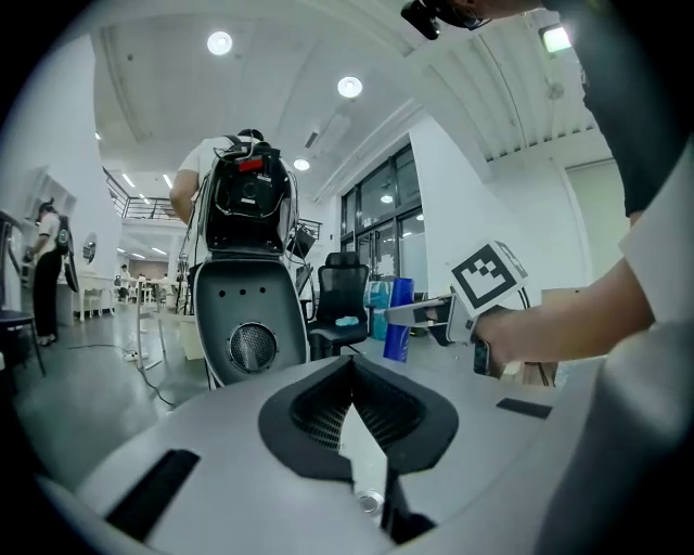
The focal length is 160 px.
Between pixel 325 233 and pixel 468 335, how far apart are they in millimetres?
6161

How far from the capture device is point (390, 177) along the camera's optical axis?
12.674ft

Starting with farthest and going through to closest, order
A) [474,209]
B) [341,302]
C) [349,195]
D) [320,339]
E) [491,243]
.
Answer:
[349,195] → [474,209] → [341,302] → [320,339] → [491,243]

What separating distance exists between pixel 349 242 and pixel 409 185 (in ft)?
8.26

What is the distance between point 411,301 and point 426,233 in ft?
9.44

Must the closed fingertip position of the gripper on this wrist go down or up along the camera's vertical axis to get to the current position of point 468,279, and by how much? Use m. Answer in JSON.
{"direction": "up", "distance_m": 0.050}

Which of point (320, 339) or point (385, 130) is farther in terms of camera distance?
point (385, 130)

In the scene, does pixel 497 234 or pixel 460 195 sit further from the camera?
pixel 460 195

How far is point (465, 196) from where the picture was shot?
2.11 m

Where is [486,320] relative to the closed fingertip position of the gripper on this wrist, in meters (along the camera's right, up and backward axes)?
(0.141, 0.005, -0.033)

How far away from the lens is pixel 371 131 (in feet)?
12.00

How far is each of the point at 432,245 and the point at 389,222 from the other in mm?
1534

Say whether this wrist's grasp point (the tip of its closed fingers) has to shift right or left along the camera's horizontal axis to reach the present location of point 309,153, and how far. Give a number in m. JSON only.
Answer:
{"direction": "left", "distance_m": 1.253}

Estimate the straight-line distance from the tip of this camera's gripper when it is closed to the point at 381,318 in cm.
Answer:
233.4

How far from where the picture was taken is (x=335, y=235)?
18.277 feet

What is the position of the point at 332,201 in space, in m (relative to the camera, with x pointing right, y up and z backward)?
(-0.599, 2.834, -5.852)

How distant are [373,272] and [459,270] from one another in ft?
13.60

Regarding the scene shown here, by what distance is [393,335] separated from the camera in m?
0.25

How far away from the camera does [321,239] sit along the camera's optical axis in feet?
20.54

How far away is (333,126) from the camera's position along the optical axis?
3433 millimetres

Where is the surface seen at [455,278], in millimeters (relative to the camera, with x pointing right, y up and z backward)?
(120, -2, -164)

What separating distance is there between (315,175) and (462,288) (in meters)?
6.52

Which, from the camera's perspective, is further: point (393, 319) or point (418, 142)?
point (418, 142)

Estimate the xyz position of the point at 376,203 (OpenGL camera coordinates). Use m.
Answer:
(0.809, 2.062, -4.376)

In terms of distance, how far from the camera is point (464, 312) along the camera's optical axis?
0.526ft

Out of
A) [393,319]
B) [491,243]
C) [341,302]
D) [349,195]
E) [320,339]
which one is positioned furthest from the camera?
[349,195]

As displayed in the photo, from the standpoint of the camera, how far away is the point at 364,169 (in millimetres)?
4353
